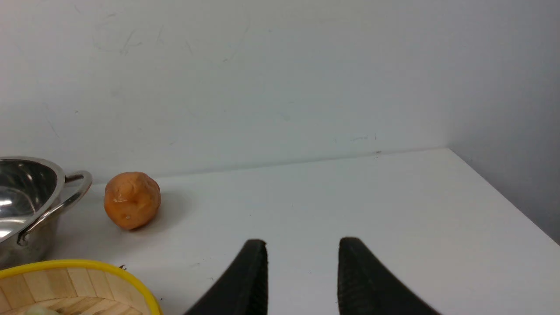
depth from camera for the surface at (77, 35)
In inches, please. It's about 19.8in away.
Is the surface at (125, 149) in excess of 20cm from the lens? Yes.
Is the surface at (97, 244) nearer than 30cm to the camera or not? No.
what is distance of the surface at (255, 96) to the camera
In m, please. The surface at (255, 96) sits about 0.563m away.
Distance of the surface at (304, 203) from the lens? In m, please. Somewhere near 0.495m.
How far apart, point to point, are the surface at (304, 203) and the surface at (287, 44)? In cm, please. It's about 21.4cm.
